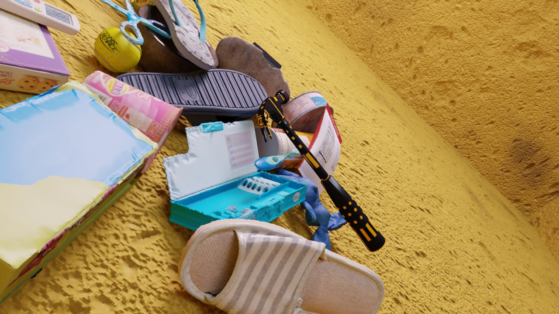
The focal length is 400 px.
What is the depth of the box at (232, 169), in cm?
56.9
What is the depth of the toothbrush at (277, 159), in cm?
60.6
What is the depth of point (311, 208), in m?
0.656
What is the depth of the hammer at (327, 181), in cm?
64.9
